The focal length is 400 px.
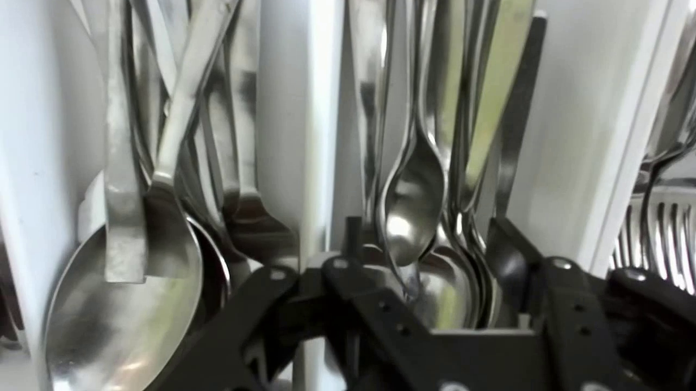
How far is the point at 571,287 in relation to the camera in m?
0.11

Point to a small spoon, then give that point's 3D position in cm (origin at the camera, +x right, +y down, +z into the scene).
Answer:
(414, 201), at (3.1, 0.2, 19.6)

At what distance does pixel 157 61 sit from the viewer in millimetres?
161

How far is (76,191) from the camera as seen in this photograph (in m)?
0.18

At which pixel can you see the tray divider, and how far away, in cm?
[322,135], 15.4 cm

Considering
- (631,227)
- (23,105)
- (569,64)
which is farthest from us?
(631,227)

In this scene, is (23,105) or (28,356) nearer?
(23,105)

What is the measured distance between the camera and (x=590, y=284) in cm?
11.6

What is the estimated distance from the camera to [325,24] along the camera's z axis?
0.14 m

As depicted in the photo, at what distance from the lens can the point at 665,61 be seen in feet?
0.50

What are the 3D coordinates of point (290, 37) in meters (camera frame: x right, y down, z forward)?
(-0.027, -0.070, 0.175)

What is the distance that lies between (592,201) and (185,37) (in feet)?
0.59

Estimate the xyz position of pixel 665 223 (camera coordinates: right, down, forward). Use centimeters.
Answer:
(16.1, 1.3, 20.5)

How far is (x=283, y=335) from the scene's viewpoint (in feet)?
0.38

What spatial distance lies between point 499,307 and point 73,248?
20.8cm

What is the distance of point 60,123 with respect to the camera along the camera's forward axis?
17.2 cm

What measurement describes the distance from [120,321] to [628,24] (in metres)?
0.24

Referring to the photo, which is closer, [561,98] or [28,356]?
[561,98]

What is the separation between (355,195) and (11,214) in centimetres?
13.7
